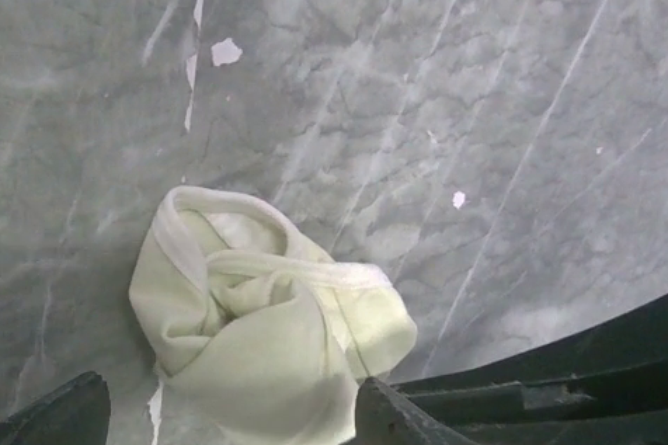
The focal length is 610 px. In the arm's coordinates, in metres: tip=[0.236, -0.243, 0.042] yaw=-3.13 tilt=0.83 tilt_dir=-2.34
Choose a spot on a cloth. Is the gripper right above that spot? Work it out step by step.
Cloth: pixel (274, 323)
Spot straight below the gripper: (214, 374)
Error right in the picture ≈ 0.015 m
Error up in the picture ≈ 0.012 m
Picture right, in the arm's axes = (cos(yaw), sin(yaw)) = (cos(-3.13), sin(-3.13)) = (-1.000, -0.012)
Picture up, in the arm's axes = (-sin(yaw), cos(yaw)) = (0.012, -1.000)
Move = error right × picture right + error up × picture up = 0.015 × (-1.000, -0.012) + 0.012 × (0.012, -1.000) = (-0.015, -0.012) m
New position = tip + move = (0.236, -0.243) + (-0.015, -0.012) = (0.221, -0.255) m
Length of the move = √((-0.015)² + (-0.012)²) = 0.019 m
Lined up (within 0.02 m)? 0.019 < 0.02, so yes
